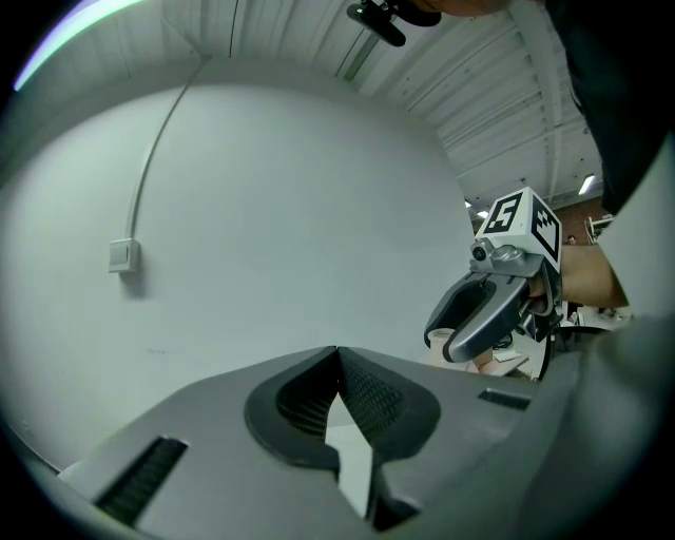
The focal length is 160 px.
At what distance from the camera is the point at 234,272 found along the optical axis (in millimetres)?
387

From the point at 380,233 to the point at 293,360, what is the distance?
0.600 meters

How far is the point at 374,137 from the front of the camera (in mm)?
691

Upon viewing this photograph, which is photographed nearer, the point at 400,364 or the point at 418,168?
the point at 400,364

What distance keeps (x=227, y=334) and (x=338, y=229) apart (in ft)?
1.527

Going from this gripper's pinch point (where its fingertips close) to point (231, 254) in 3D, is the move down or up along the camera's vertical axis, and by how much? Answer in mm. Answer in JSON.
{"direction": "up", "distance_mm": 97}

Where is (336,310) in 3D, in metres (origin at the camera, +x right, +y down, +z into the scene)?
(-0.002, 0.128, 0.503)

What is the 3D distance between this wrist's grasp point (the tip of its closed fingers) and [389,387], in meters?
0.053

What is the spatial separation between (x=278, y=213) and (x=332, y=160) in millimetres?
323

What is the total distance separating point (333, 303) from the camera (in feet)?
1.645

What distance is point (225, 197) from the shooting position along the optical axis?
386mm

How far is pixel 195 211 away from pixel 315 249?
0.377 m

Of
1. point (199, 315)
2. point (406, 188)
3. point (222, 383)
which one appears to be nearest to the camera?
point (222, 383)

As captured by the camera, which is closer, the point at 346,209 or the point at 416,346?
the point at 346,209

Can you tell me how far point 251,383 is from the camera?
0.058 m

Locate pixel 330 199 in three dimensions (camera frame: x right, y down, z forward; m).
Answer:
(-0.025, -0.251, 0.535)

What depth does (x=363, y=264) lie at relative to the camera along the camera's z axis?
565 mm

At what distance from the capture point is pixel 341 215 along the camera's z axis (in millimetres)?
546

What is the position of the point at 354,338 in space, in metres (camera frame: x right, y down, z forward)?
(0.059, 0.231, 0.519)

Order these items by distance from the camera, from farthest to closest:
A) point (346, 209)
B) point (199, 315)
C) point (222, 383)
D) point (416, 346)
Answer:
point (416, 346)
point (346, 209)
point (199, 315)
point (222, 383)

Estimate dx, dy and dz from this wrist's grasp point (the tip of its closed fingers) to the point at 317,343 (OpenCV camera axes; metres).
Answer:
(-0.069, 0.171, 0.354)

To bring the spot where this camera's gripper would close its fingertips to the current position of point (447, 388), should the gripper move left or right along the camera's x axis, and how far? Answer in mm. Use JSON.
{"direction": "right", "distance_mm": 38}

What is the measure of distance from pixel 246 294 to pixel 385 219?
579mm

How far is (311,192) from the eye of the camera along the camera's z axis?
19.96 inches

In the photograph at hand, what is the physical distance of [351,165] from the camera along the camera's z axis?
59.6 centimetres

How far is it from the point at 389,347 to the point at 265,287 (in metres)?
0.509

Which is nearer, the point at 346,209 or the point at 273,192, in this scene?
the point at 273,192
